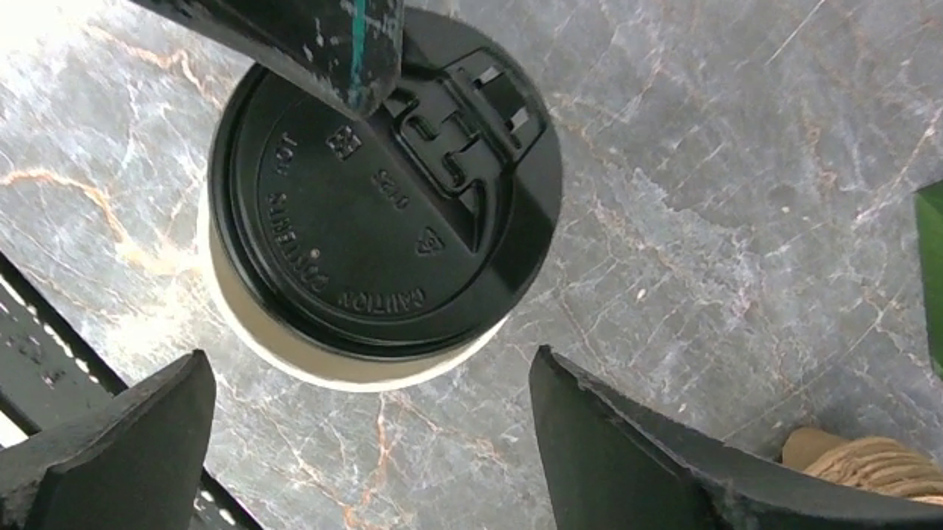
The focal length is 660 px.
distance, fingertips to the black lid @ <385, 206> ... 4 cm
